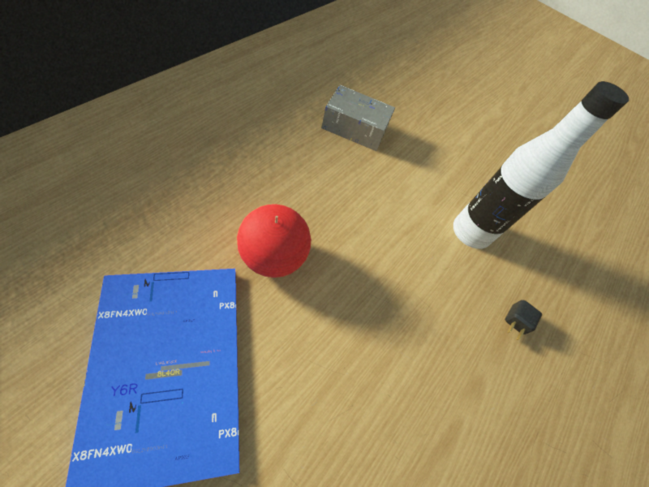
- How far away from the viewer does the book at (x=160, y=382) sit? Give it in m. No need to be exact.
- About 0.33 metres.
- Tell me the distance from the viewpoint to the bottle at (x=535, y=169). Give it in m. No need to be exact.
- About 0.36 metres.
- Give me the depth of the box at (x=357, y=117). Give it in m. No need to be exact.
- About 0.52 metres.
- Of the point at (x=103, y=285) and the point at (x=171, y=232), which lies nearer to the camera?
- The point at (x=103, y=285).
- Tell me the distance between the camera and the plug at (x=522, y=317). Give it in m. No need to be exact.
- About 0.41 metres.
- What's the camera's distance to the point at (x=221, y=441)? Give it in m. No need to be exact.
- About 0.31 metres.
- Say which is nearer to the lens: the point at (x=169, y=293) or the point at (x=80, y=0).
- The point at (x=169, y=293).
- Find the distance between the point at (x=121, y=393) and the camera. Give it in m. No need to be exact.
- About 0.32 metres.
